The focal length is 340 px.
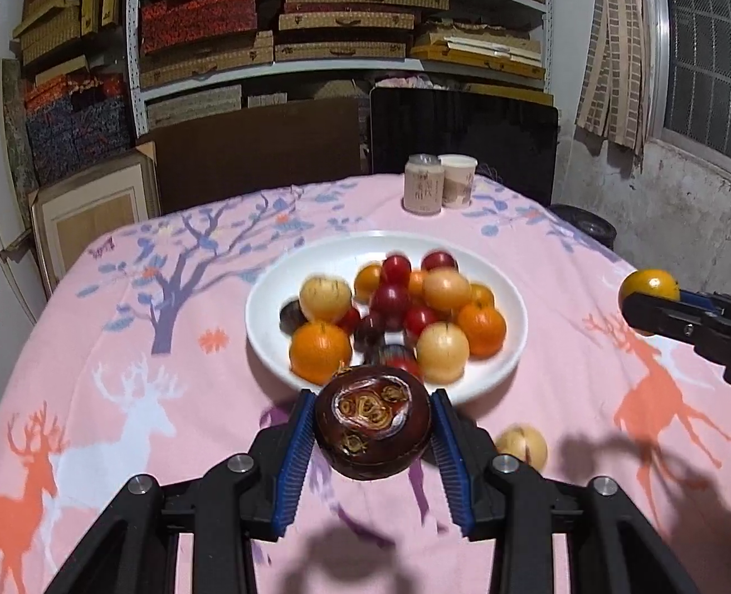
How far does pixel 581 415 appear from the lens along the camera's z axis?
0.226 m

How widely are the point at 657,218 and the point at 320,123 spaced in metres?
1.505

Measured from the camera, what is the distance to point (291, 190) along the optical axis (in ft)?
2.087

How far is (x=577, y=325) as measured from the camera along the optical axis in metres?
0.313

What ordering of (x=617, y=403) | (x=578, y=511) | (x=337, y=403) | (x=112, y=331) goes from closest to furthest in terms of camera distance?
(x=578, y=511) → (x=337, y=403) → (x=617, y=403) → (x=112, y=331)

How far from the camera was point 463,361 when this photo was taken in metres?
0.250

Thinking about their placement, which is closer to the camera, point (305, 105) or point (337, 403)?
point (337, 403)

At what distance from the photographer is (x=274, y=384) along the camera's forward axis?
266 mm

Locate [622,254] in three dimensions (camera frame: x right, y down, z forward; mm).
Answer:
(1238, -225, 1312)

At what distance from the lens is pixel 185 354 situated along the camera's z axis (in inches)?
11.55

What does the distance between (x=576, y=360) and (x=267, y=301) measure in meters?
0.301

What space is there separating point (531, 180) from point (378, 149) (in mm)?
841

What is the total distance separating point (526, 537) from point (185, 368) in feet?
1.003

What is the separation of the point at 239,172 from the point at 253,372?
1.164m

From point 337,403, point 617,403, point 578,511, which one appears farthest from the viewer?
point 617,403

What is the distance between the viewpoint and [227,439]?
0.223 m

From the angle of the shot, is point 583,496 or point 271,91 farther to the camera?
point 271,91

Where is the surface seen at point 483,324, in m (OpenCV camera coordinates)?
(0.096, 0.021, 0.266)

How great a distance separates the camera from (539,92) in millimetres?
1327

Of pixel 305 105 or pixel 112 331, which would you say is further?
pixel 305 105

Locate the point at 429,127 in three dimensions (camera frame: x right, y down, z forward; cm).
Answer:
(25.7, -69.7, 126.9)

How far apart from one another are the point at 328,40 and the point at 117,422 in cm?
141.6

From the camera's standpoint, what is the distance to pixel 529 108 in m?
1.330
